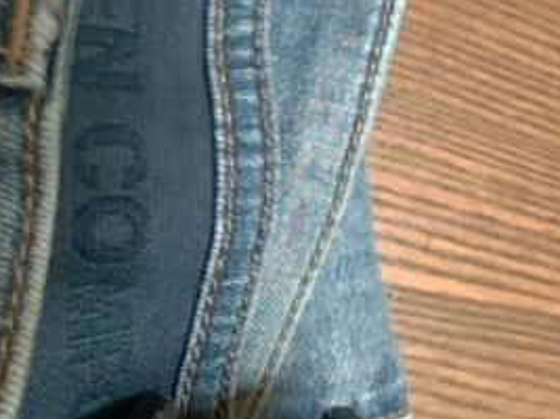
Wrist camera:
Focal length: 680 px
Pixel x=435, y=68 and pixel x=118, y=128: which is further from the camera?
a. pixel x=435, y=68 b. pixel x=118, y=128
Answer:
a
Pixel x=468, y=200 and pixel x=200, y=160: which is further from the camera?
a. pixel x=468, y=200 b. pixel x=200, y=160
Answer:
a
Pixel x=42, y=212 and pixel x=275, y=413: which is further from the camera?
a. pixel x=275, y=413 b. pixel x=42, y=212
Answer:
a
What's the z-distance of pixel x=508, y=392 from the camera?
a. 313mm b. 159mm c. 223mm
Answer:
b
